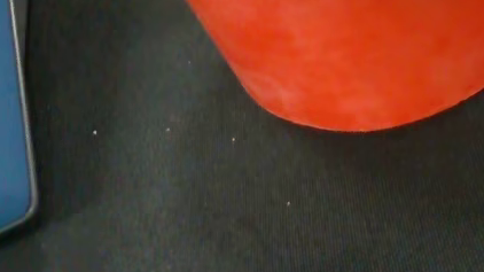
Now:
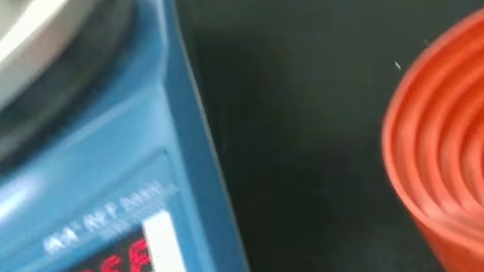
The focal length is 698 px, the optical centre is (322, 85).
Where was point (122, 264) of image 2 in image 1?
out of view
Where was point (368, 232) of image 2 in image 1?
[167, 30]
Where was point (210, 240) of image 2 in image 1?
out of view
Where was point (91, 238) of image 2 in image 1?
out of view
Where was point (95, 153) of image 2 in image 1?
out of view
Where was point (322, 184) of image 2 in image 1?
out of view
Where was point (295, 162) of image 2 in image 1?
out of view
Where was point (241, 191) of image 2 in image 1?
out of view
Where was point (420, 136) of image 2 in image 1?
out of view
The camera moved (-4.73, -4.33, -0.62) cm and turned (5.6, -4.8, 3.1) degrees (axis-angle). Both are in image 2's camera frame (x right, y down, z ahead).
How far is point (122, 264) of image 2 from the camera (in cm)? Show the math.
In image 1: out of view, so can't triangulate
Estimated depth: about 20.9 cm
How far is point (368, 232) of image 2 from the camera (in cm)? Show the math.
In image 1: (167, 30)
Lens distortion: small
Without the rotation = (167, 30) rotated by (-5.6, 4.8, -3.1) degrees = (227, 105)
Parallax in x = 227 - 368 = -141 px
Pixels from centre = 227 - 322 = -95 px
Depth = (focal length * move right - pixels from centre * move ahead) / parallax = (698 * (-4.73) - (-95) * (-0.62)) / (-141) = (-3301.54 - 58.9) / (-141) = -3360.44 / (-141) = 23.8 cm
